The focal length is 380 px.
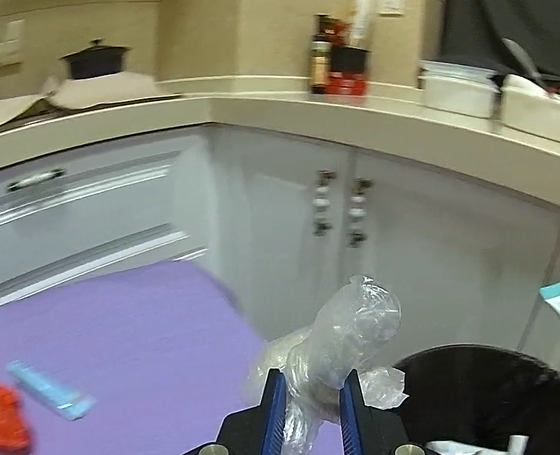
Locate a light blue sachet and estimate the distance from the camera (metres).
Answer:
[48,390], 0.235 metres

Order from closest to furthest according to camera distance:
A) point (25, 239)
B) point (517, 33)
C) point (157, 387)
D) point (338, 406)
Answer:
point (338, 406)
point (157, 387)
point (25, 239)
point (517, 33)

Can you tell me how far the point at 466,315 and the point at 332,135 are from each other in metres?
0.35

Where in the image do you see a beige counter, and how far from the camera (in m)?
(250,113), 0.737 m

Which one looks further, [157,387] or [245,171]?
[245,171]

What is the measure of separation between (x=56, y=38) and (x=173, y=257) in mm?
847

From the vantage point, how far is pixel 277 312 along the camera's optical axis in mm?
871

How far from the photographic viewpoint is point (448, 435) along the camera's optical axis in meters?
0.41

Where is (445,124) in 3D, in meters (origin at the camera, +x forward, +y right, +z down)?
(0.446, 0.206, -0.139)

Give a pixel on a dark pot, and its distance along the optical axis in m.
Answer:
(95, 61), 0.845 m

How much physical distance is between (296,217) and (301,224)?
0.02m

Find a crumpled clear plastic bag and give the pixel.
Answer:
[344,346]

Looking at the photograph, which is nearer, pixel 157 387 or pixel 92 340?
pixel 157 387

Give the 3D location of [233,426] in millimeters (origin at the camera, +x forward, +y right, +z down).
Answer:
(86, -13, 49)

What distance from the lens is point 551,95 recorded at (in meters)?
0.51

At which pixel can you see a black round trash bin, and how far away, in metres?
[549,383], 0.344 metres

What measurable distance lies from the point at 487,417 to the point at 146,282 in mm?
461

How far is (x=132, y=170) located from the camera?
30.16 inches

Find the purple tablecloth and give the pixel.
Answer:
(64, 334)

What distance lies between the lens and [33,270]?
2.159 ft

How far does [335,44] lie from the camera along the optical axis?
99.9cm

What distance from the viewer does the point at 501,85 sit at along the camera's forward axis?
754 millimetres

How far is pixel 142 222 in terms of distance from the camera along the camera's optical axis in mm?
819
